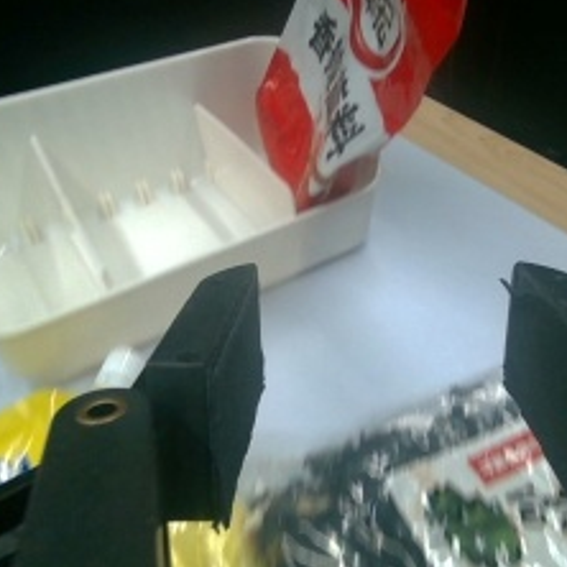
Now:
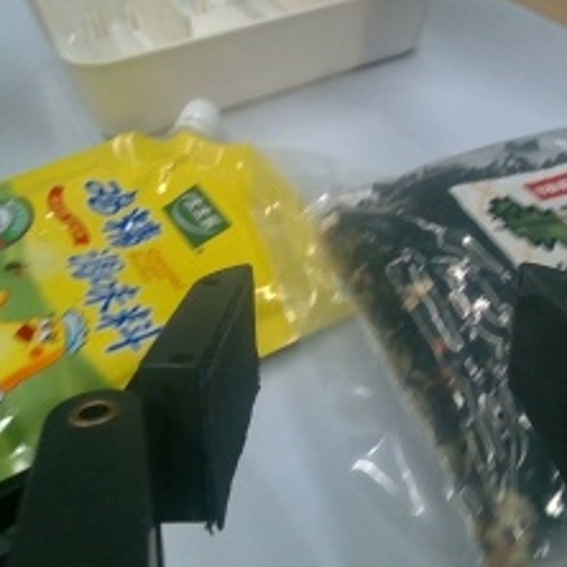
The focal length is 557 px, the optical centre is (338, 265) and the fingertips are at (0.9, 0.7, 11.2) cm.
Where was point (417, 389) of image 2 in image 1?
out of view
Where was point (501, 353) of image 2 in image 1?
out of view
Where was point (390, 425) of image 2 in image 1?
out of view
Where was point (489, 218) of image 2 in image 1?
[426, 524]
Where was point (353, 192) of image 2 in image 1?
[283, 471]
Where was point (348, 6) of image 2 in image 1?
[283, 230]
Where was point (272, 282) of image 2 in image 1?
out of view
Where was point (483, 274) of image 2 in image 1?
out of view
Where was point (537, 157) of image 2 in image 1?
[483, 409]
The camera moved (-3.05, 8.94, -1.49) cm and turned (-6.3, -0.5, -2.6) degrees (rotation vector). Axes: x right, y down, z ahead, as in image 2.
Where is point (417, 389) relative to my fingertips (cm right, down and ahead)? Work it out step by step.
In image 1: out of view, so can't triangulate
Depth by eye ≈ 18.4 cm
Right of the camera = (x - centre x) × depth / focal length = (417 - 338) × 18.4 / 557 = 2.6 cm
Down from the camera = (y - centre y) × depth / focal length = (389 - 265) × 18.4 / 557 = 4.1 cm
Offset = (right, down, depth) - fingertips = (2.6, 4.1, 18.4) - (0.9, 0.7, 11.2) = (1.7, 3.4, 7.2) cm
If I closed now, would that point be between the fingertips? no
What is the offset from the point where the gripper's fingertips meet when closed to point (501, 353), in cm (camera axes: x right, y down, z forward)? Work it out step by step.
In image 1: out of view, so can't triangulate
Depth by eye ≈ 18.2 cm
Right of the camera = (x - centre x) × depth / focal length = (501 - 338) × 18.2 / 557 = 5.3 cm
Down from the camera = (y - centre y) × depth / focal length = (353 - 265) × 18.2 / 557 = 2.9 cm
Offset = (right, down, depth) - fingertips = (5.3, 2.9, 18.2) - (0.9, 0.7, 11.2) = (4.4, 2.2, 7.0) cm
If I closed now, would that point be between the fingertips? no
